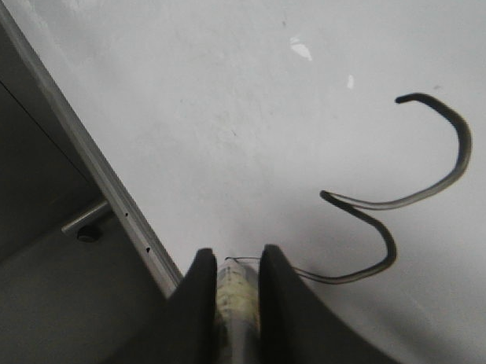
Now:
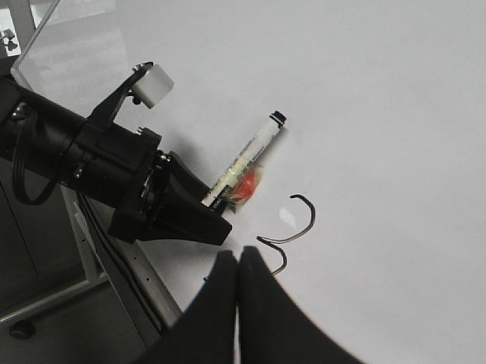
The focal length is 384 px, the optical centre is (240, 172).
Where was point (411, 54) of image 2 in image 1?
out of view
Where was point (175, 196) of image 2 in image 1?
moved
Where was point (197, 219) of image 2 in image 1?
moved
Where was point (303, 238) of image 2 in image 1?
[434, 193]
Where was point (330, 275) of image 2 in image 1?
out of view
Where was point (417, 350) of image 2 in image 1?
out of view
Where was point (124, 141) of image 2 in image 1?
moved
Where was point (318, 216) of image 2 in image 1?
[473, 142]
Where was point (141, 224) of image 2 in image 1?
moved
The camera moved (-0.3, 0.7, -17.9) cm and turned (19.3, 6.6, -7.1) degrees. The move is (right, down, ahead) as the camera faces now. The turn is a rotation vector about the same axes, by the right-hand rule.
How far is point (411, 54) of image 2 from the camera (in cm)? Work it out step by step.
Match in image 1: out of view, so can't triangulate
Estimated depth ≈ 30.3 cm
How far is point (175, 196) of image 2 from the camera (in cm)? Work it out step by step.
Match in image 1: it moved, so can't triangulate
Estimated depth ≈ 29.1 cm
